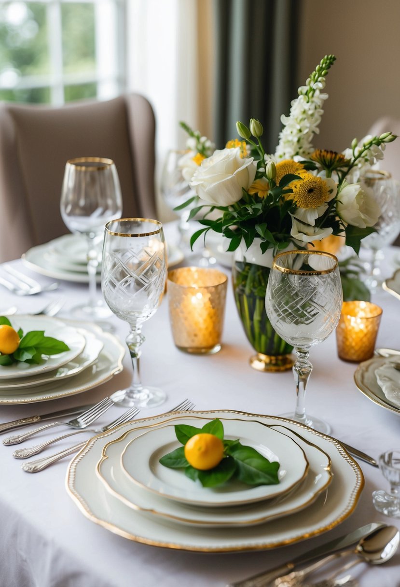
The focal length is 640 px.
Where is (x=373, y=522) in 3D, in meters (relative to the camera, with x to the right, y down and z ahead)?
(0.18, 0.24, 0.66)

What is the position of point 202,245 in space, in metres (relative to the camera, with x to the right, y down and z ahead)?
(0.01, -0.12, 1.58)

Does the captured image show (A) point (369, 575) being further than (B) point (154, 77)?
No

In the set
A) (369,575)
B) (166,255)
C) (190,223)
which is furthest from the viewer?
(190,223)

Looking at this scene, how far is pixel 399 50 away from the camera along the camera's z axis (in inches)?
132

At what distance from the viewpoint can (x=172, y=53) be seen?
2.97 metres

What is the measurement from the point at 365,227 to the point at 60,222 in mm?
1279

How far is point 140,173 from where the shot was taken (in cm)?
215

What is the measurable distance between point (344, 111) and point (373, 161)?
2.87 metres

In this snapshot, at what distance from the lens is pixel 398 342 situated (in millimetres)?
1112

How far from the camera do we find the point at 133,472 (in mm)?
659

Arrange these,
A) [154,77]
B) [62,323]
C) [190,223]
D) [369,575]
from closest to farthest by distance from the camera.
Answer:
[369,575] → [62,323] → [190,223] → [154,77]

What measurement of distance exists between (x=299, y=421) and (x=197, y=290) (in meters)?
0.29

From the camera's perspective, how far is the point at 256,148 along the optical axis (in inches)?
37.7

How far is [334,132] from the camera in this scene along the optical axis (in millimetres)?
3707

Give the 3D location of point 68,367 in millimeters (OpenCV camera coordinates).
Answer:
(-192, 108, 938)

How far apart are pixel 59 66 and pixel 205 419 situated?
2.53m

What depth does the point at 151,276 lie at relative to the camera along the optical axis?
87 cm

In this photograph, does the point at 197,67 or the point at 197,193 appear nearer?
the point at 197,193

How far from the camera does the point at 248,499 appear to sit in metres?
0.61

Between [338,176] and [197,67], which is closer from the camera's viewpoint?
[338,176]

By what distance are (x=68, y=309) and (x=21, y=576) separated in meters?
0.60

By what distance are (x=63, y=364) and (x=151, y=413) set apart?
150mm
